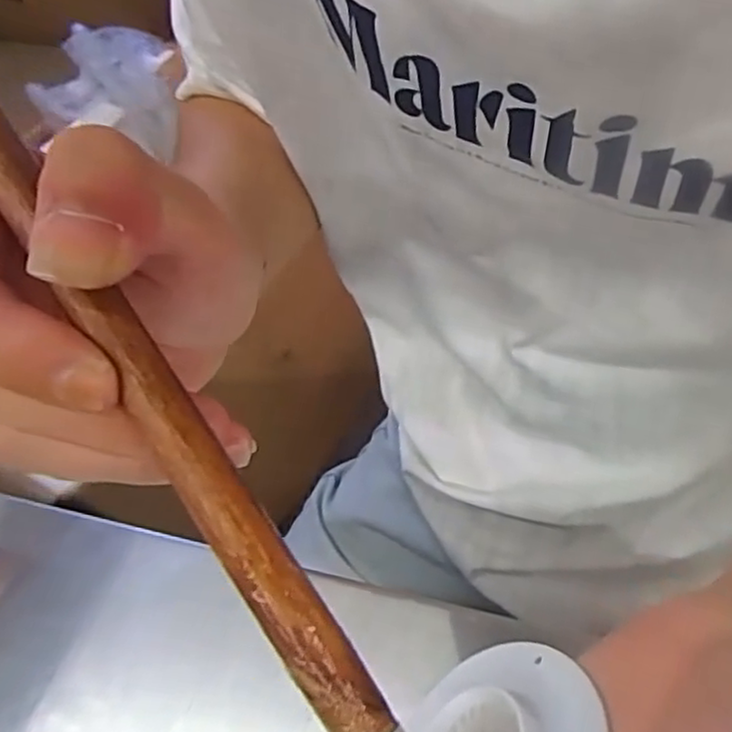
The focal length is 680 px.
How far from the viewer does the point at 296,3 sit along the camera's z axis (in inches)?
11.10

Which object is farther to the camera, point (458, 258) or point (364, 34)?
point (458, 258)

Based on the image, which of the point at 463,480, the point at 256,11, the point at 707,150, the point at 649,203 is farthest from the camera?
the point at 463,480

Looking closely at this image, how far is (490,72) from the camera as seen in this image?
22.8cm

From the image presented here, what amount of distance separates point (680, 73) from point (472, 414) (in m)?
0.250

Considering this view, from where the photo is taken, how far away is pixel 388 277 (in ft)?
1.355

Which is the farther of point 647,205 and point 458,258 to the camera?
point 458,258

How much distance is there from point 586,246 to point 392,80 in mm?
104

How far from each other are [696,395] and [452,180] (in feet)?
0.515

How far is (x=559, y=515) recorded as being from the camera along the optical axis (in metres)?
0.371

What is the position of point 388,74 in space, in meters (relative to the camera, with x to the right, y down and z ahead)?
(0.012, -0.110, 0.268)

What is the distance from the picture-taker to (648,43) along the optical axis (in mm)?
182

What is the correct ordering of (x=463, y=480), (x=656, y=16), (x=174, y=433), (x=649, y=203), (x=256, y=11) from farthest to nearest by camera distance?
(x=463, y=480) > (x=256, y=11) > (x=649, y=203) > (x=656, y=16) > (x=174, y=433)

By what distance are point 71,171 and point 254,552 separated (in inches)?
3.33

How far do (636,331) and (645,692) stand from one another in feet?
0.663

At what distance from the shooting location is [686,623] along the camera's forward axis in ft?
0.512

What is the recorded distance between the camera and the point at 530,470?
37.9 centimetres

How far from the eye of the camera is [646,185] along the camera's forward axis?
233 millimetres

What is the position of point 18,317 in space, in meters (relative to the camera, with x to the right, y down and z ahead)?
(-0.064, -0.008, 0.143)

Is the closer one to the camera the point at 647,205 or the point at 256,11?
the point at 647,205

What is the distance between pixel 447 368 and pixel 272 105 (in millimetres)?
178

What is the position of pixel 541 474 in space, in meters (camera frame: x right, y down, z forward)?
(0.103, 0.063, 0.375)

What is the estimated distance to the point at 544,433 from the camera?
37.6 centimetres
